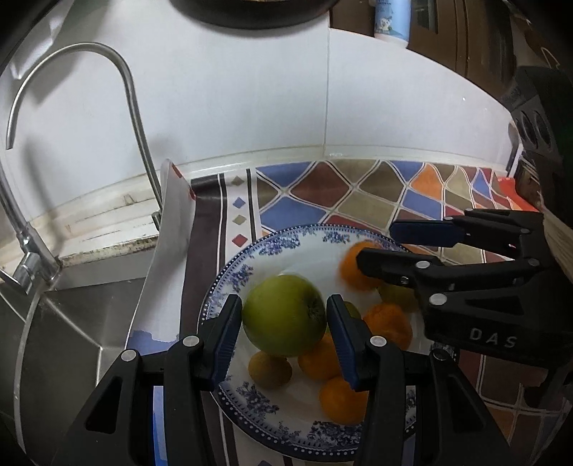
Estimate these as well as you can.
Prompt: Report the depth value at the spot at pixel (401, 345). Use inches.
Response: 4.7

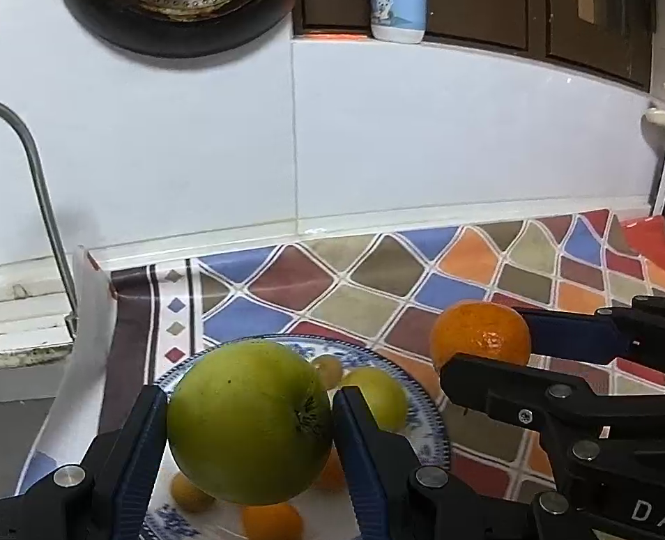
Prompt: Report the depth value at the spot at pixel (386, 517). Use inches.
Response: 2.8

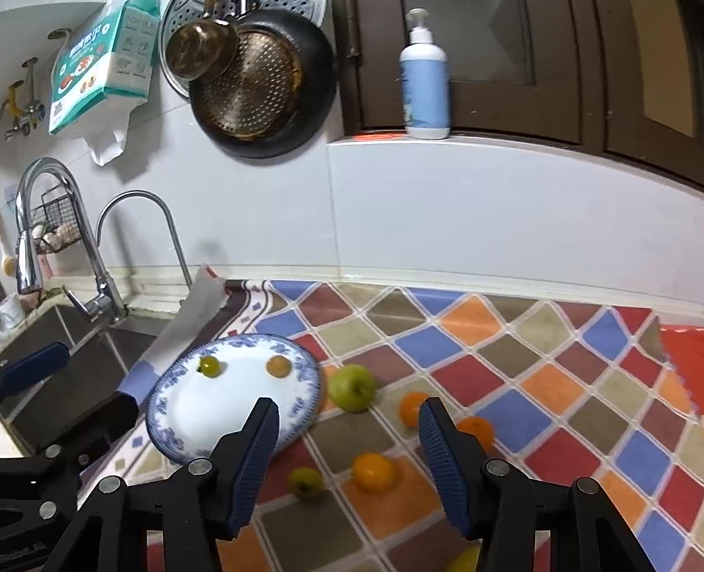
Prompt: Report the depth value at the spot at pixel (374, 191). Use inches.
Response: 17.0

